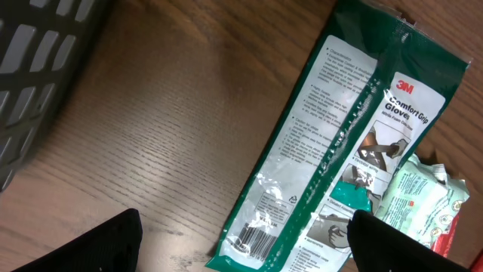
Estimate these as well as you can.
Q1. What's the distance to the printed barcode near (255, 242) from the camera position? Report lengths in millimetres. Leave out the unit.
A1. 251

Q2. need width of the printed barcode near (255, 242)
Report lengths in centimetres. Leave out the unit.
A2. 3

